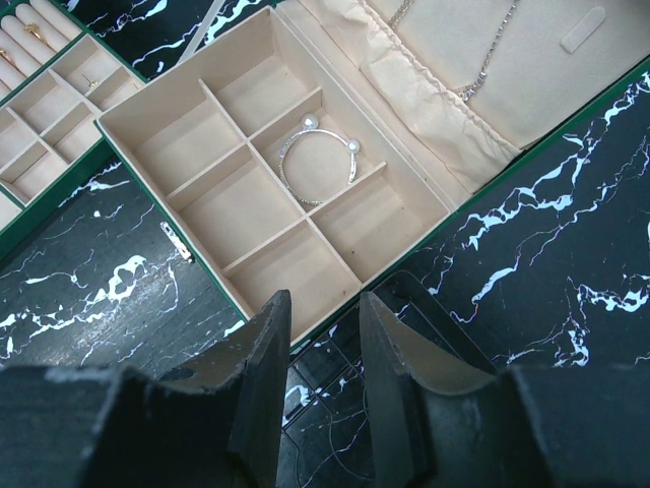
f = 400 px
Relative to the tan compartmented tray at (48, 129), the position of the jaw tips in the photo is lower.
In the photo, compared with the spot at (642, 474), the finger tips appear higher.
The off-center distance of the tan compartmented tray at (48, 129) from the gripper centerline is 24 centimeters left.
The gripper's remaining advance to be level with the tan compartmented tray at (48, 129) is 21 centimeters.
